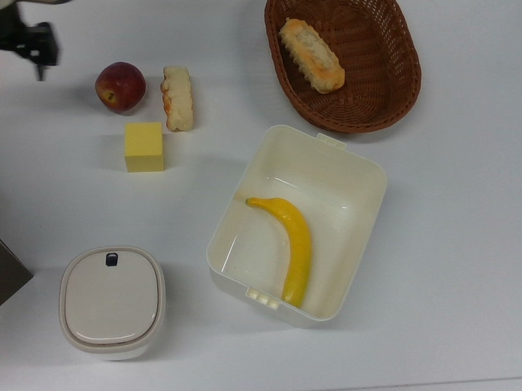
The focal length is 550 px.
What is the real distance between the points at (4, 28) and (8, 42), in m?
0.043
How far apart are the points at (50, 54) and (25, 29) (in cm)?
4.3
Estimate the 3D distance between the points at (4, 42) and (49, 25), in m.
0.060
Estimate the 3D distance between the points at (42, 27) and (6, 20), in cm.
5.7
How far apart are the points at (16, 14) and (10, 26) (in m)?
0.016
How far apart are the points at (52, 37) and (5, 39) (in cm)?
5.8
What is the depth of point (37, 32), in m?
0.695
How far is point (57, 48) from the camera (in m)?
0.742
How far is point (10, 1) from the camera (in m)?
0.638
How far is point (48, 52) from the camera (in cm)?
71.8
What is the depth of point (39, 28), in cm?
69.7
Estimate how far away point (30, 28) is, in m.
0.697
